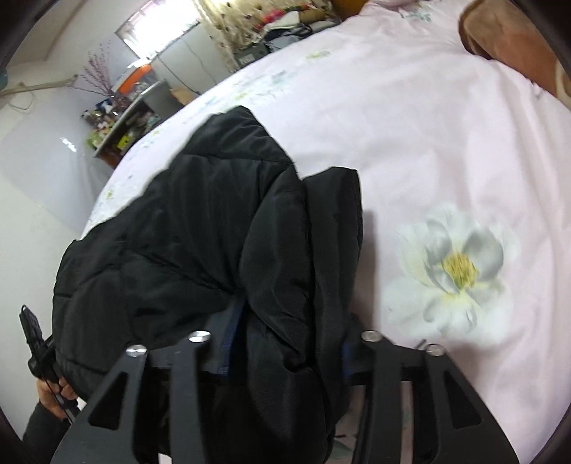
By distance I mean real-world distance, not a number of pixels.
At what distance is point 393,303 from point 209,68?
1825 mm

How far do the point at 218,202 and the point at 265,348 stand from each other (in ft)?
0.294

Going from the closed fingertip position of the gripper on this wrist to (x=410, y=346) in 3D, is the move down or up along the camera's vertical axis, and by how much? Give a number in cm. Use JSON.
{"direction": "down", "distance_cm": 2.6}

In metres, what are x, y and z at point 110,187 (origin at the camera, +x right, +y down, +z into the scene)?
(-0.659, -0.203, 0.621)

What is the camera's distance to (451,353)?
87 mm

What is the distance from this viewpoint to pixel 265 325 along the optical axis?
0.099m

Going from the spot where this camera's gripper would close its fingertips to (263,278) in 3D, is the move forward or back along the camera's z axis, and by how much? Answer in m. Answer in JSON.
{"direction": "back", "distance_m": 0.026}

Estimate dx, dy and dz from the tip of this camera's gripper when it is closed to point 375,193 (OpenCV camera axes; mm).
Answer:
(71, -73, 31)

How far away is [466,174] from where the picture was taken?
0.124 metres

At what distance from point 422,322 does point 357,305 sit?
0.145 ft

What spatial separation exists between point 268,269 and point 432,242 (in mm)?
109

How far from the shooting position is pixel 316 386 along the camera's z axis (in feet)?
0.278

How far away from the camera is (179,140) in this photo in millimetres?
471

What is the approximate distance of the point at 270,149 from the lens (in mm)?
137

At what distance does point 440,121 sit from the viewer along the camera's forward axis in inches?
6.10

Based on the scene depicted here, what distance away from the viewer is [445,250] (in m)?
0.116

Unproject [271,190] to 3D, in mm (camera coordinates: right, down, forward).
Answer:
(-7, -28, 121)

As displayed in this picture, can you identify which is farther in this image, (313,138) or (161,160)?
(161,160)

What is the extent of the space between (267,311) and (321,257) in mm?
36

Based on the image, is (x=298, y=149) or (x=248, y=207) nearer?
(x=248, y=207)

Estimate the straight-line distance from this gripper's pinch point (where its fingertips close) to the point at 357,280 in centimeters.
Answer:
5.0

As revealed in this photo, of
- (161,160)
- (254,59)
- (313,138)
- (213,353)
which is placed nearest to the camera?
(213,353)

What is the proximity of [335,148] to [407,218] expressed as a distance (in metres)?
0.103

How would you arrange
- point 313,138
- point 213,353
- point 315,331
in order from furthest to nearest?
point 313,138
point 315,331
point 213,353

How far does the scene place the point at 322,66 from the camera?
338 mm

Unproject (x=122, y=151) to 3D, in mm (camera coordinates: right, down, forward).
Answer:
(-1239, -683, 1252)

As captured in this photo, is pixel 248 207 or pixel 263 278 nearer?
pixel 263 278
